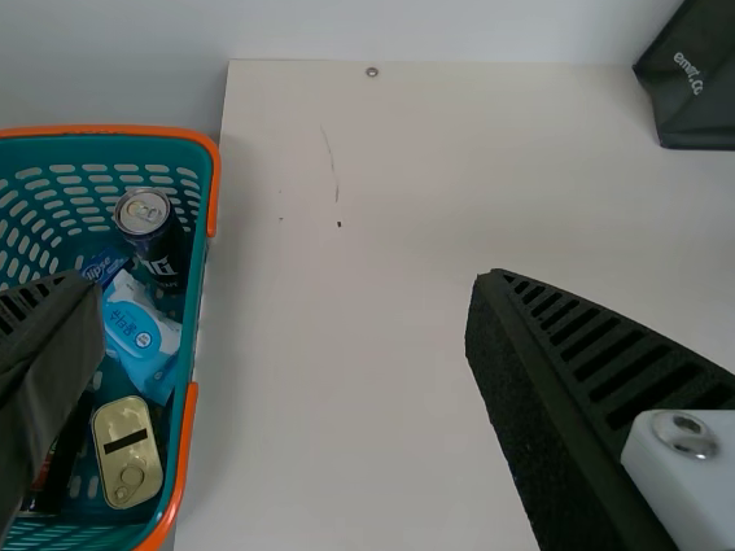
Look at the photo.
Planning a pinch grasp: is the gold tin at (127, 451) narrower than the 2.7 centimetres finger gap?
no
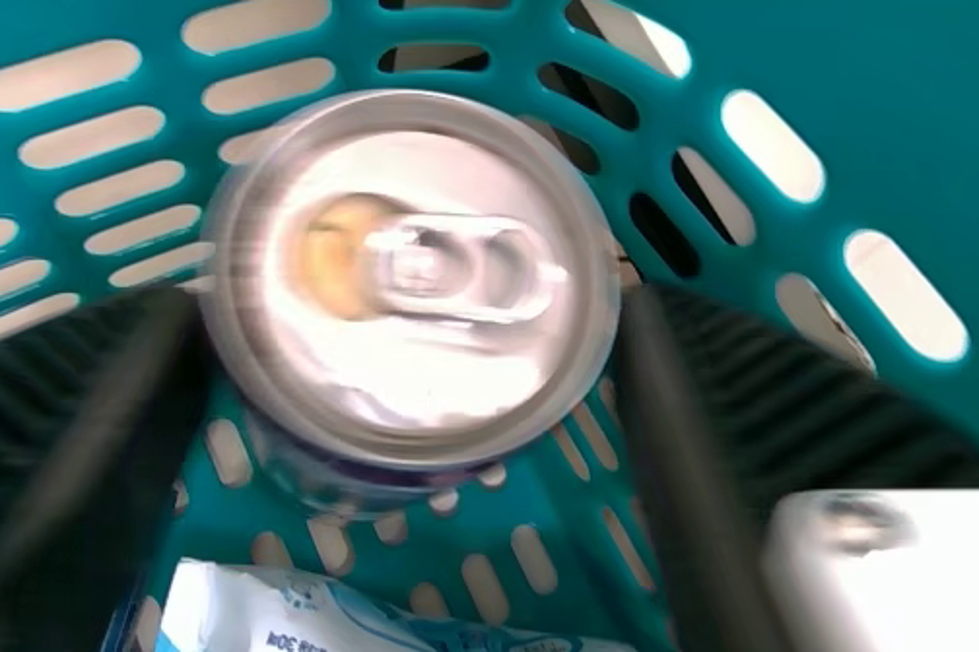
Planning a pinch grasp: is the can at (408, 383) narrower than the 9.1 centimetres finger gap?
yes
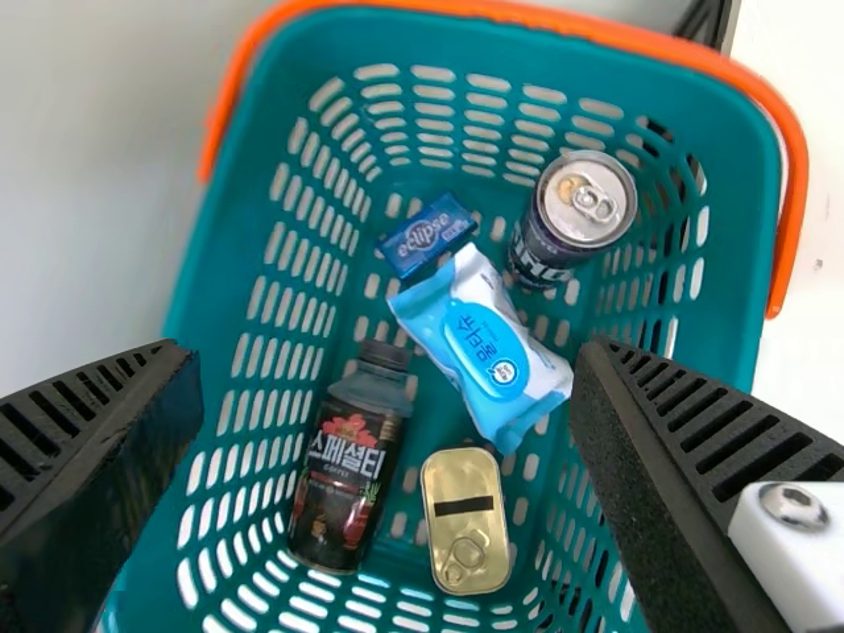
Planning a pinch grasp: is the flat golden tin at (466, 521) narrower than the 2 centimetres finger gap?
no
